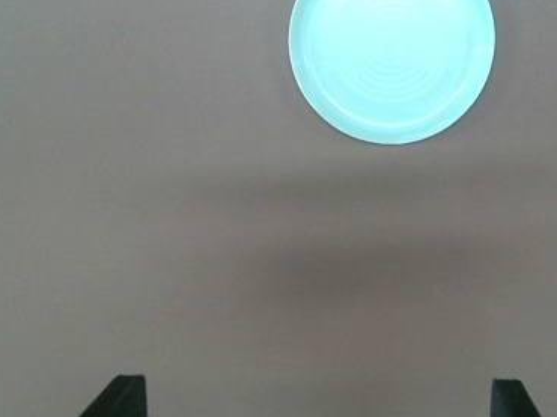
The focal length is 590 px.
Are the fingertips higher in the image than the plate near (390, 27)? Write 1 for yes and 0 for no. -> 0
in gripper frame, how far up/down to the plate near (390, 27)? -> up by 159 millimeters
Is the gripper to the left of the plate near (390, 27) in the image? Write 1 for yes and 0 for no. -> 1
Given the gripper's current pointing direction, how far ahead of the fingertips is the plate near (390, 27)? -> 378 millimeters
